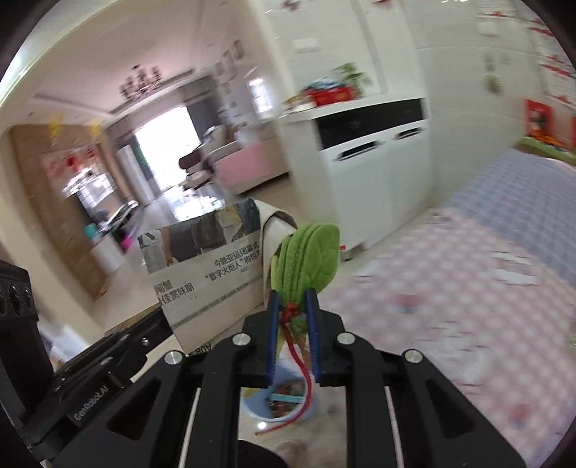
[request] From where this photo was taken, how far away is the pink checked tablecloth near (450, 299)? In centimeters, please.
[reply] Around 19.3 cm.
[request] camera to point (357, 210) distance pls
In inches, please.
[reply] Around 45.8 in.
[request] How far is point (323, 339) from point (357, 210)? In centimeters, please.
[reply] Around 115.5 cm.
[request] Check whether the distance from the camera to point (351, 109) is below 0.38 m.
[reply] No.
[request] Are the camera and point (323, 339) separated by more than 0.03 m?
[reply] Yes.
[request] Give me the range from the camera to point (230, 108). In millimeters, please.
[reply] Around 4085 mm.
